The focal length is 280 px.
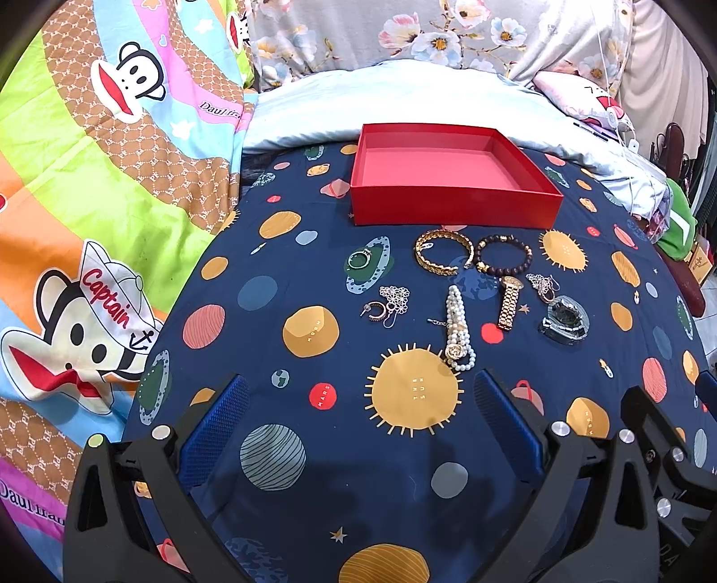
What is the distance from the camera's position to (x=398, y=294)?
234 mm

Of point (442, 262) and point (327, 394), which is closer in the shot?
point (327, 394)

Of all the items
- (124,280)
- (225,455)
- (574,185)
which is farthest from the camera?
(574,185)

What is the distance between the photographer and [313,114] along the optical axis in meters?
0.511

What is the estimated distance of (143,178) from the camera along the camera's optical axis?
0.977ft

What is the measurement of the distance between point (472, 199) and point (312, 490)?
0.289 m

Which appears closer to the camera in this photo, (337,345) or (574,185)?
(337,345)

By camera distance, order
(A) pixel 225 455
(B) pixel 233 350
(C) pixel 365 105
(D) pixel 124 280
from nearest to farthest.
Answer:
1. (A) pixel 225 455
2. (B) pixel 233 350
3. (D) pixel 124 280
4. (C) pixel 365 105

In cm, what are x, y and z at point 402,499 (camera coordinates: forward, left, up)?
(13.3, -2.7, -12.8)

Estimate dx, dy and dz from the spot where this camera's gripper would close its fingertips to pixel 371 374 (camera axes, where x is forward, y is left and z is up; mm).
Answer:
(61, -10, -25)

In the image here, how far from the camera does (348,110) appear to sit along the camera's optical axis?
51.4cm

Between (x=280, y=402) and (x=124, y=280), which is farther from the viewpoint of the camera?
(x=124, y=280)

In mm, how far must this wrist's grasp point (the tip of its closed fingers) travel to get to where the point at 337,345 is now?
80

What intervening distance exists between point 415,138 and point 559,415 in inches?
17.75

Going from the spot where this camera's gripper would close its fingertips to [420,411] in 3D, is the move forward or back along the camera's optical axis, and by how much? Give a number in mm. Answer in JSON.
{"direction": "forward", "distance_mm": 40}

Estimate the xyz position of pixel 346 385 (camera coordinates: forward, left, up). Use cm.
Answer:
(18.7, 0.9, -6.7)

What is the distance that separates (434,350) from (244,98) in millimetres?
849

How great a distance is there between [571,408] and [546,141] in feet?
1.719

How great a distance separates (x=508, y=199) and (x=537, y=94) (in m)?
1.102

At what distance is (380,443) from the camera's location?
15.9cm

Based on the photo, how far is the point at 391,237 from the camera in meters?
0.282

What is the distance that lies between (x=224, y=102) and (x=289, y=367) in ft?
2.216

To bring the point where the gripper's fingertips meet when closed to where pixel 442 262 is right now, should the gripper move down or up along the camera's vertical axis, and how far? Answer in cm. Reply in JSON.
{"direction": "up", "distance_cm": 6.3}

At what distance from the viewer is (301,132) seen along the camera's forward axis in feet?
1.471

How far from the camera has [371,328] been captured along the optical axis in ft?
0.710

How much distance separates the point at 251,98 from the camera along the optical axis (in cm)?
65.1

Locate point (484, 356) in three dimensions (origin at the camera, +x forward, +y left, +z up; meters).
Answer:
(0.190, -0.096, -0.050)
